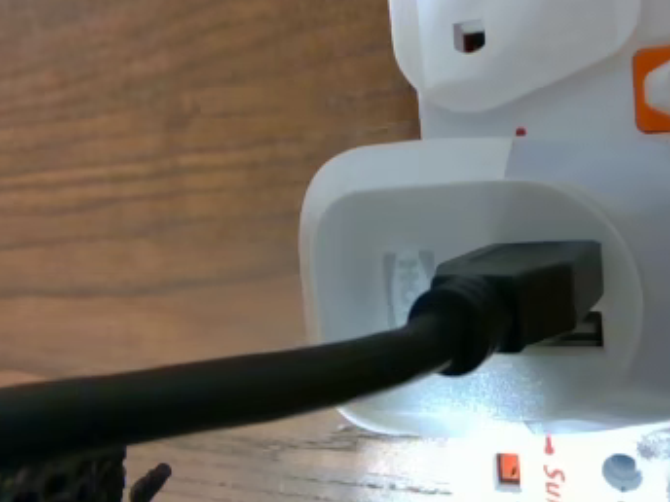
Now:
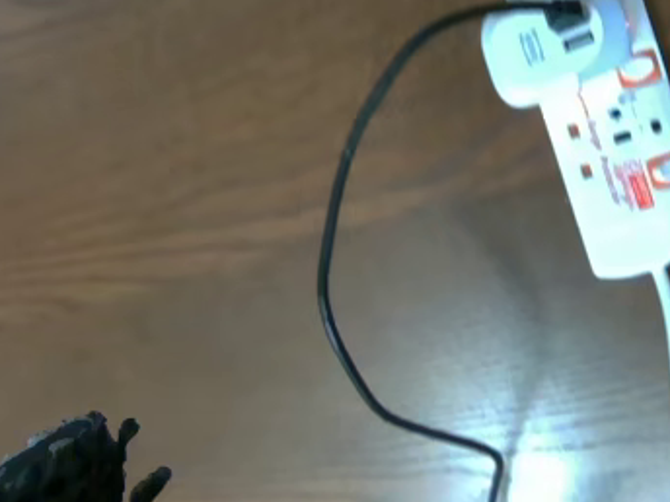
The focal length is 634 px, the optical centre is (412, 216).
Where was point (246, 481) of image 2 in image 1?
out of view
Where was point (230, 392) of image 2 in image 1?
out of view
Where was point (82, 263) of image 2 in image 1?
out of view
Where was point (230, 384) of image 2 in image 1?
out of view
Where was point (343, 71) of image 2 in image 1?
[103, 138]
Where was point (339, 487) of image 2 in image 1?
out of view
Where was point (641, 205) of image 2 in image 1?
out of view
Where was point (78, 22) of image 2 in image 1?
out of view
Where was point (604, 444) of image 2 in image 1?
out of view
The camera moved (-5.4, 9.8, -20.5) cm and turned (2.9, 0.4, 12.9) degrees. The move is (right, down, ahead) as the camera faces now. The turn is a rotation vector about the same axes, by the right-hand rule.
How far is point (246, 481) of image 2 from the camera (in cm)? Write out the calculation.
In image 1: out of view, so can't triangulate
Estimated depth ≈ 45.9 cm
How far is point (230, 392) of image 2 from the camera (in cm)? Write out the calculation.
In image 1: out of view, so can't triangulate
Estimated depth ≈ 45.3 cm
